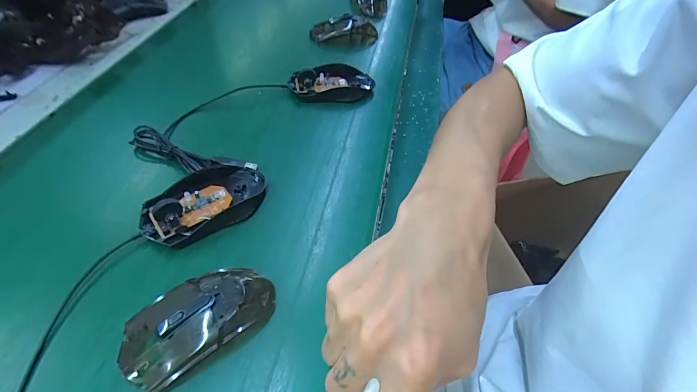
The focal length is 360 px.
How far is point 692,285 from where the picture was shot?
227mm

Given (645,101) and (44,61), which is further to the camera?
(44,61)

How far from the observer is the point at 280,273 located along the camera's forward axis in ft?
1.02

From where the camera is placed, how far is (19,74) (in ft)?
1.53

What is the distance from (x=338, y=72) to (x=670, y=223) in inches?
15.53

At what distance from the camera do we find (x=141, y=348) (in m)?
0.25

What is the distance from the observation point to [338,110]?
0.47m

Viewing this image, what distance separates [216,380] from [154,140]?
0.845 ft

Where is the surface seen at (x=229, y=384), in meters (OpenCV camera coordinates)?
(-0.082, 0.130, 0.249)

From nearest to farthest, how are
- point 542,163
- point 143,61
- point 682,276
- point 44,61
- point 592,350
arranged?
point 682,276 < point 592,350 < point 542,163 < point 44,61 < point 143,61

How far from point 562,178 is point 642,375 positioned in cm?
17.0

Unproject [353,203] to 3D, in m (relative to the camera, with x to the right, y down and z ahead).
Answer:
(0.005, 0.008, 0.369)

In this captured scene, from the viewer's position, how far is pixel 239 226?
33.1cm

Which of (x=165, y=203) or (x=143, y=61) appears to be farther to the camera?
(x=143, y=61)

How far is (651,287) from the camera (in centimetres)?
24.9

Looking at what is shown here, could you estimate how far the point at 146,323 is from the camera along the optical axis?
256mm

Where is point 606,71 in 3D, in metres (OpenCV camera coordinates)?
(0.177, -0.086, 0.248)

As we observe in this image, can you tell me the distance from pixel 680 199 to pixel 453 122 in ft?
0.52

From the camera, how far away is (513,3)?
0.81m

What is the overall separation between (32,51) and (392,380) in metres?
0.62

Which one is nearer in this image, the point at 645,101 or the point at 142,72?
the point at 645,101

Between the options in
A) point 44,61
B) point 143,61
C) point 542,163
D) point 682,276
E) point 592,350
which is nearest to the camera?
point 682,276

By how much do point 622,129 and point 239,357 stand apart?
324 mm
